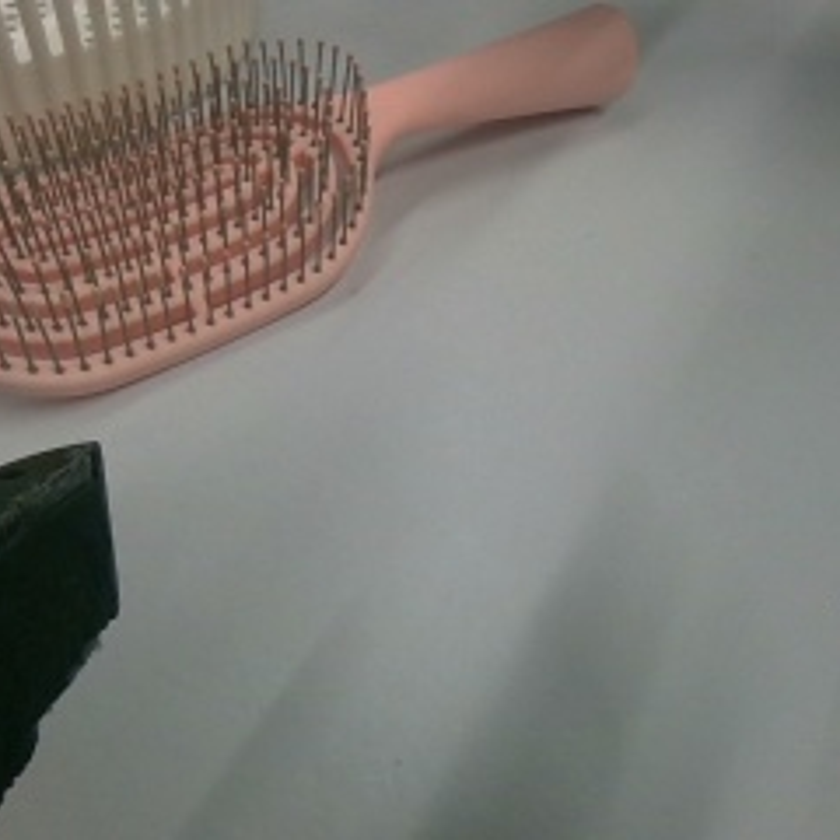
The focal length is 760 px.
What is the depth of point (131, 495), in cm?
15.3
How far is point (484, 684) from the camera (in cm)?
13.8
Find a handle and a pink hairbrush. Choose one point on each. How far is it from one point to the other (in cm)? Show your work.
Handle: at (558, 68), depth ≈ 22.9 cm
Pink hairbrush: at (78, 239), depth ≈ 17.1 cm
Offset across the image ≈ 13.6 cm
Depth offset = 22.9 − 17.1 = 5.8 cm
Distance = √(offset across the image² + depth offset²) = √(13.6² + 5.8²) = 14.8 cm
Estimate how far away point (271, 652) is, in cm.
13.7
